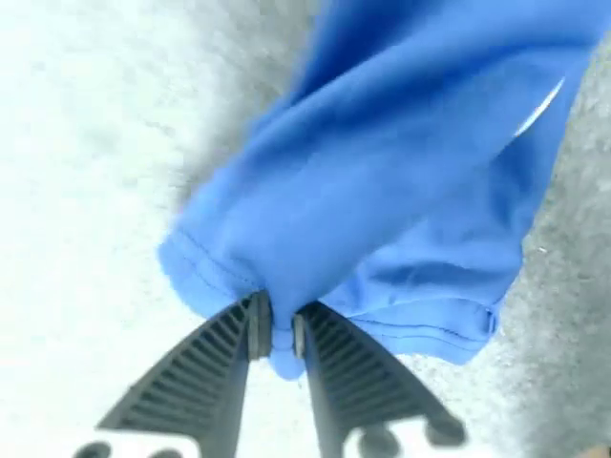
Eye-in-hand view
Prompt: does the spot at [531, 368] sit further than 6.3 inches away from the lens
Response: Yes

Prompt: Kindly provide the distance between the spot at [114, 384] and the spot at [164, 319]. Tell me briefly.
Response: About 2.3 inches apart.

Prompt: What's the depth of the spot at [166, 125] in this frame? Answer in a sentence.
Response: It's roughly 8.2 inches from the lens.

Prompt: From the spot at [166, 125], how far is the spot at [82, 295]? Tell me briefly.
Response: Estimated: 4.3 inches.

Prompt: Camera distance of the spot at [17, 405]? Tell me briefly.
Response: Estimated at 10.7 inches.

